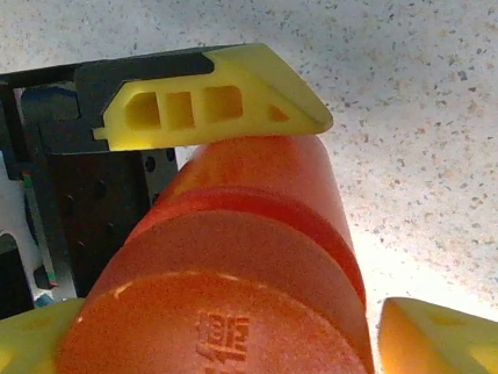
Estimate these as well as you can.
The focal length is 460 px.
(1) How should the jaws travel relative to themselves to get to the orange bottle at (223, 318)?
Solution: left: 0.002 metres, up: 0.021 metres and back: 0.020 metres
